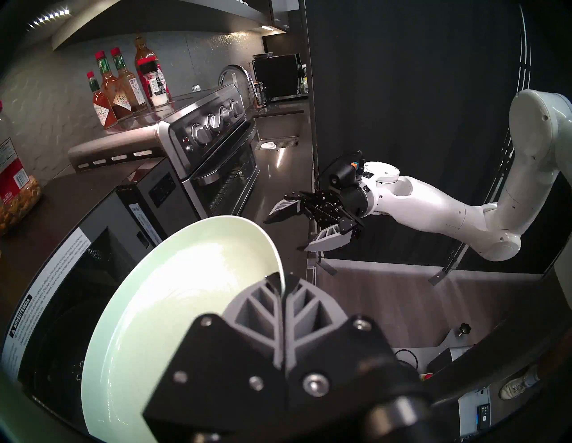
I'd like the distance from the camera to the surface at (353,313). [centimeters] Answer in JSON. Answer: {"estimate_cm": 124.5}
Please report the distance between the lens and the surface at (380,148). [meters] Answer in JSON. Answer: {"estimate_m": 0.903}
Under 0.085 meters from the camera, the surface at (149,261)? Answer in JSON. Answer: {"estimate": false}
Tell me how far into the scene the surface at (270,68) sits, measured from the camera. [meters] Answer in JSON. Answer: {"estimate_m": 1.686}
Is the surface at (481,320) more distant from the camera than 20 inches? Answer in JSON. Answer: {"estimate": true}
